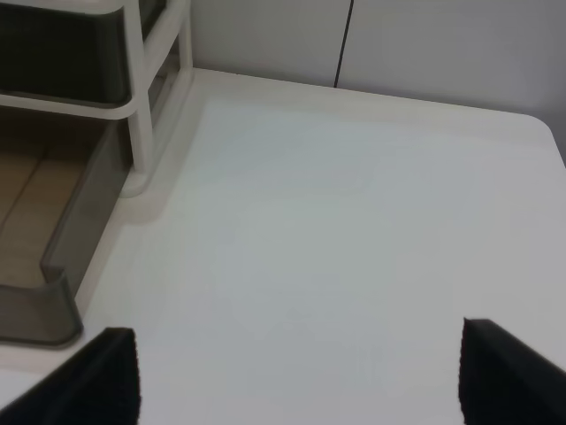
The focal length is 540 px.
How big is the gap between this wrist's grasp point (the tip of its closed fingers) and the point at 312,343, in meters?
0.307

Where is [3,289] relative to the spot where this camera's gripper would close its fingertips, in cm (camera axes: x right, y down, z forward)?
(-17.7, 1.7, 21.6)

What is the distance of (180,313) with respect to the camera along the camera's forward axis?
424mm

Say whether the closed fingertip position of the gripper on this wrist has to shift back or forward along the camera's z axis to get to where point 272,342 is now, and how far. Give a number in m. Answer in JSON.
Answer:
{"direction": "forward", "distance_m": 0.295}

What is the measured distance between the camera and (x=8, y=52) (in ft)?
1.289

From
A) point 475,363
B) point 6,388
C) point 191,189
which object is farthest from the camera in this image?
point 191,189

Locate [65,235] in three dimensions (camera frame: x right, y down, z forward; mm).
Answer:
(-149, 15, 370)

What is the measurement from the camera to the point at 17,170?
503 millimetres

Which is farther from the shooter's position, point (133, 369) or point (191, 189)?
point (191, 189)

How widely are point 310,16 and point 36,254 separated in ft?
1.280

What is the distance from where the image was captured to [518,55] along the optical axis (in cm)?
63.5

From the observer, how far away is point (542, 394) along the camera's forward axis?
0.298ft

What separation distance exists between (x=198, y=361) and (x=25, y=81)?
247mm

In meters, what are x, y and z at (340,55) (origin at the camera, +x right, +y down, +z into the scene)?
(0.067, -0.191, 0.654)

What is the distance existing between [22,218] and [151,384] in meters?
0.198

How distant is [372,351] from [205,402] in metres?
0.132

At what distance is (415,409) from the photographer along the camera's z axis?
0.393 meters

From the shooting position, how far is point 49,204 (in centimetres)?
48.3

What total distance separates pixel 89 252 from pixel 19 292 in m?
0.094

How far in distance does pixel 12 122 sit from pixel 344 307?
0.348m

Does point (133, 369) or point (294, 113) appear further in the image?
point (294, 113)

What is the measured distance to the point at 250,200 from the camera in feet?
1.684

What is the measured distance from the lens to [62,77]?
40.6 centimetres

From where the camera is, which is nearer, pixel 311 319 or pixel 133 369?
pixel 133 369

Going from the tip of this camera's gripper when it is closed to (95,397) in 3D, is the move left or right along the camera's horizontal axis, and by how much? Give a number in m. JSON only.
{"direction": "left", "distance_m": 0.038}

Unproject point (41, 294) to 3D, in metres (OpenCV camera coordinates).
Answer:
(-0.154, 0.051, 0.344)

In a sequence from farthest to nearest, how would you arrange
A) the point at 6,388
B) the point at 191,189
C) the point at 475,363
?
the point at 191,189 > the point at 6,388 > the point at 475,363
